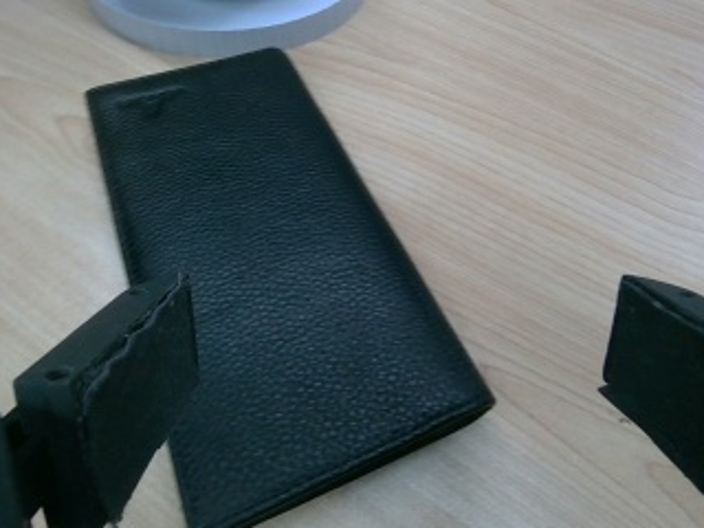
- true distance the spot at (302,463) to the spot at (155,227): 98 mm
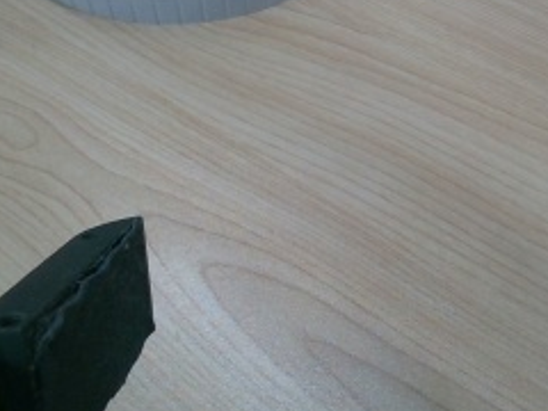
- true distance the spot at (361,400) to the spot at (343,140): 93 mm
